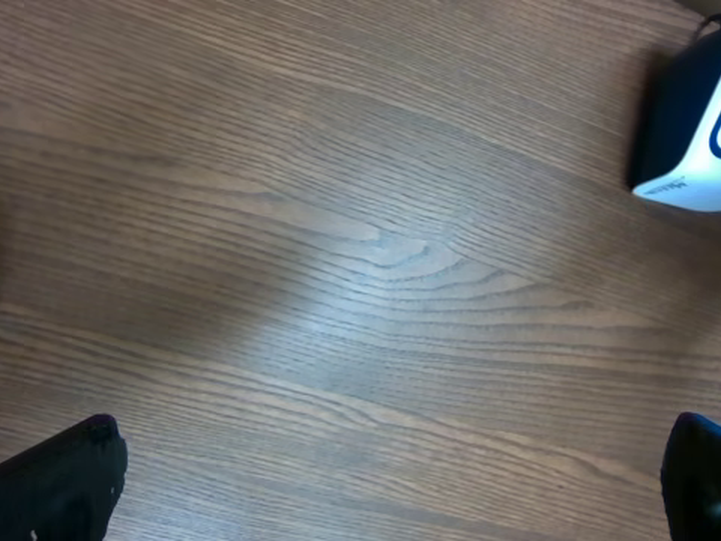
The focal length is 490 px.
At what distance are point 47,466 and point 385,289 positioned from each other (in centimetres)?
28.9

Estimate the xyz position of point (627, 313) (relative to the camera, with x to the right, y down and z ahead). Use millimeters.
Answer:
(219, 35, 398)

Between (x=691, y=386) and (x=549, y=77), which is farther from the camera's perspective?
(x=691, y=386)

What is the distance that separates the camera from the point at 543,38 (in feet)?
1.22

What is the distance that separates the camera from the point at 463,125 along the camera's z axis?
0.36 meters

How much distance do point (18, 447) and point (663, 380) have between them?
1.596 ft

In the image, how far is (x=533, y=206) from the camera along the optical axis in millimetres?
377

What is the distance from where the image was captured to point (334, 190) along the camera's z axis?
1.133 ft

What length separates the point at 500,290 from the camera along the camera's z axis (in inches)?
14.74

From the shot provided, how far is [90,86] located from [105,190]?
0.218 ft

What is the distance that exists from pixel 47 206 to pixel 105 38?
0.375 ft

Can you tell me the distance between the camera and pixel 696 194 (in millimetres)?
364

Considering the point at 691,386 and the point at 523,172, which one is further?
the point at 691,386

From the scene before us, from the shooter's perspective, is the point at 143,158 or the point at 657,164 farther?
the point at 657,164

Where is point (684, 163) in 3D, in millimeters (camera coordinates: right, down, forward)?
(224, -74, 334)

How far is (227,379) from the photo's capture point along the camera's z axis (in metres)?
0.34

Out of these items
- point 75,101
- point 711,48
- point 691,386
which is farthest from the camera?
point 691,386

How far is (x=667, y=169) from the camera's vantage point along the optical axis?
34.8cm

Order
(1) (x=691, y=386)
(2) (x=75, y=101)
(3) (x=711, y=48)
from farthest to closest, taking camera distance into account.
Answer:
1. (1) (x=691, y=386)
2. (3) (x=711, y=48)
3. (2) (x=75, y=101)

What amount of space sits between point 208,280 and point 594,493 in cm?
35.2

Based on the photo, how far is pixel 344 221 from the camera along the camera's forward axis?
34.8 centimetres

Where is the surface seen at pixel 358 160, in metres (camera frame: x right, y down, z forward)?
(-0.002, -0.078, 0.348)

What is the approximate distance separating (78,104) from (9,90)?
40 mm
